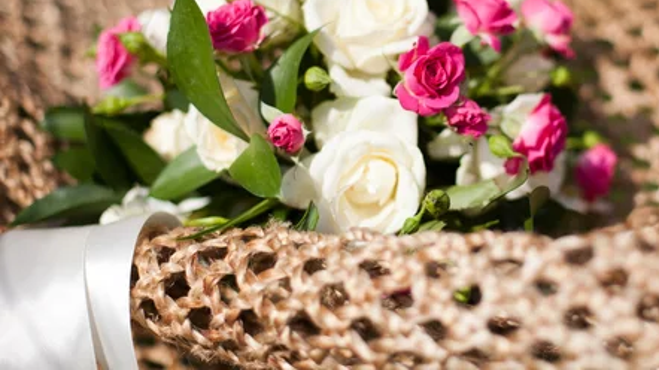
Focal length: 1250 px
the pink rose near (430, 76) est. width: 0.030 meters
